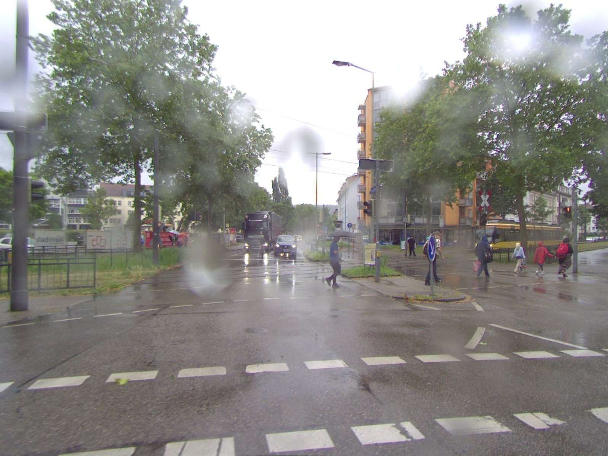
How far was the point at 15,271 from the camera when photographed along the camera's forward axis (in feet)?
25.9

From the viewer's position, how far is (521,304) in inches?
322

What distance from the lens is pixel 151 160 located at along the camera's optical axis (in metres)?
22.7

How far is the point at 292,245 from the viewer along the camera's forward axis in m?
30.3

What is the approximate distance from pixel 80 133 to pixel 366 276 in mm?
17669

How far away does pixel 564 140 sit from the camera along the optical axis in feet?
70.8

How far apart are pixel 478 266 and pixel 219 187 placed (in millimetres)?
27735

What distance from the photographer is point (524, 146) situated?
22072 millimetres

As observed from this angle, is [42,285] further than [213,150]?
No

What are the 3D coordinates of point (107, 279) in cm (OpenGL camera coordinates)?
(-659, -168, -1229)

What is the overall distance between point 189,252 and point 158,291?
8.04m

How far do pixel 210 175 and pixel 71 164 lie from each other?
401 inches

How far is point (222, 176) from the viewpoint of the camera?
103ft

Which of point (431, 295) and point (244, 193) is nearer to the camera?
point (431, 295)

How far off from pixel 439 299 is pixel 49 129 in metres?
22.0

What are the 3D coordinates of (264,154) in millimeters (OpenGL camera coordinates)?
(-3925, 7006, -37187)

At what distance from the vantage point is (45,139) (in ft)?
64.9

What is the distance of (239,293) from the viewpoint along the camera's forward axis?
29.8ft

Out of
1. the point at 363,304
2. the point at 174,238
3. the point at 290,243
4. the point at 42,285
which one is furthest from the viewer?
the point at 174,238

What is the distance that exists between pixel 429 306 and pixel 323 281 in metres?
3.38

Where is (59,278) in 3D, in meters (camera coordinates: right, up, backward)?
(-8.77, -1.73, -13.06)

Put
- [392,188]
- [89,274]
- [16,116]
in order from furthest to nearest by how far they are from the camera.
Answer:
[392,188] > [89,274] > [16,116]

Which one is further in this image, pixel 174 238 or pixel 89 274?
pixel 174 238
